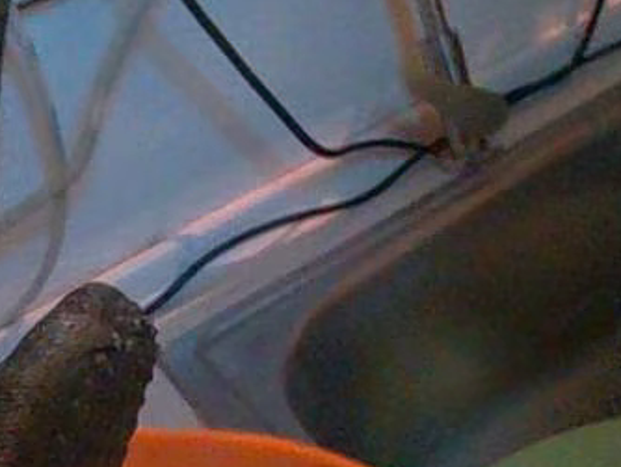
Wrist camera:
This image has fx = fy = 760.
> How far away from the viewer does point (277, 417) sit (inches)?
It's 13.8 inches away.
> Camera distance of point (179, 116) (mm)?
Roughly 476 millimetres from the viewpoint.
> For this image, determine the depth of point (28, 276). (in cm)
It's 45.7 centimetres away.
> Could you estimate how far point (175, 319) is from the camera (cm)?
Maybe 46.9 centimetres.
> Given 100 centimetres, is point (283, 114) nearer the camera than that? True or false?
true
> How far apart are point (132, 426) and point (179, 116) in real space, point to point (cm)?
I'd say 39.9 centimetres.
